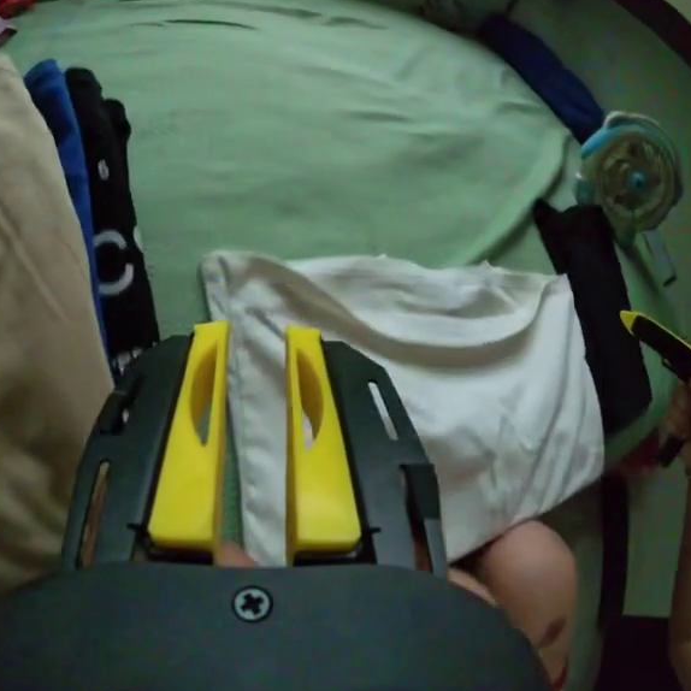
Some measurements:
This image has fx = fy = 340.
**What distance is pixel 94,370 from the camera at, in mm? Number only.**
161

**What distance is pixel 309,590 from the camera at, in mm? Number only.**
49

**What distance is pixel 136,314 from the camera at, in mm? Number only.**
223

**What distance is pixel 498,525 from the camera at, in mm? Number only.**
405

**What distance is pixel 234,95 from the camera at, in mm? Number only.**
442

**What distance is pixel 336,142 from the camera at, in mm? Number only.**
485

